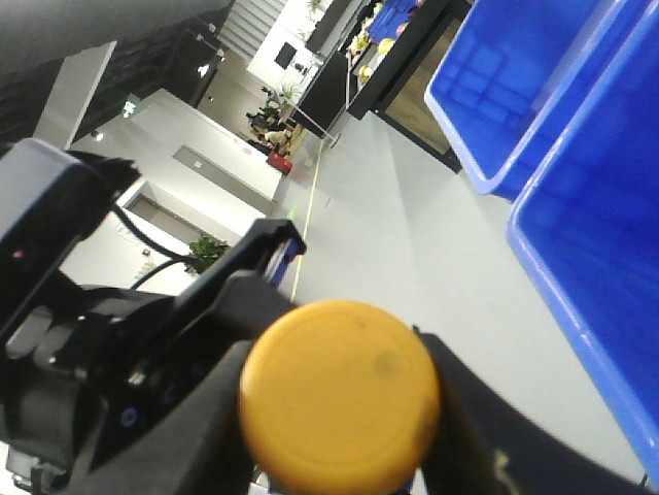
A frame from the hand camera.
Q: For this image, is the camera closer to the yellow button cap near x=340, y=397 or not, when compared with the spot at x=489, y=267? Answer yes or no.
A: yes
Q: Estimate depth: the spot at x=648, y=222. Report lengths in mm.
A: Estimated at 379 millimetres.
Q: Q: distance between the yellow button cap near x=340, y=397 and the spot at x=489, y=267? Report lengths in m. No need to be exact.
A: approx 1.97 metres
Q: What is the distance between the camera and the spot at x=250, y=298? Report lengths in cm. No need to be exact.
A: I'd estimate 17 centimetres.
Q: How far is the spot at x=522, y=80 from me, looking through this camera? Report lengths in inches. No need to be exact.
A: Roughly 31 inches from the viewpoint.
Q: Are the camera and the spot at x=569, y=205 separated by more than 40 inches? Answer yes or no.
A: no
